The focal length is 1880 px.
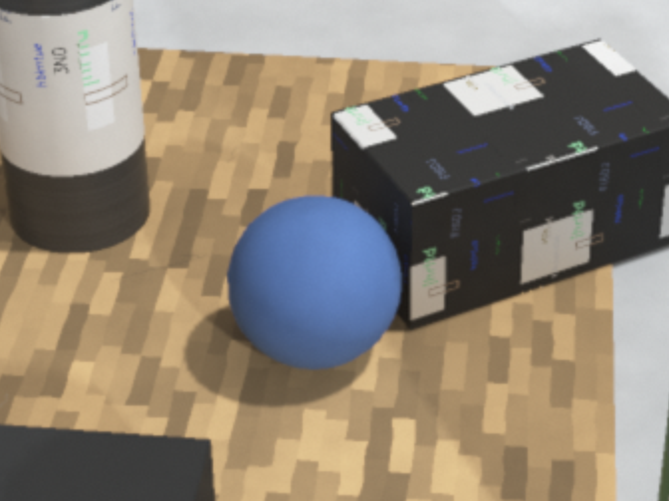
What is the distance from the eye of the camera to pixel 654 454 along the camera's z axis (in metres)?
0.70

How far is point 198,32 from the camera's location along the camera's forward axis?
943 mm

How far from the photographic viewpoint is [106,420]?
715 mm

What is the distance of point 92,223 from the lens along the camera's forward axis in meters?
0.79

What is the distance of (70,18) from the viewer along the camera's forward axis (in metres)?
0.73

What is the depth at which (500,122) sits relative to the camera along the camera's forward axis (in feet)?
2.48

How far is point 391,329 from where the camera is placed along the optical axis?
754 mm

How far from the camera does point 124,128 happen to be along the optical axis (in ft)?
2.54

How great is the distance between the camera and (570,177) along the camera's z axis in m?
0.74
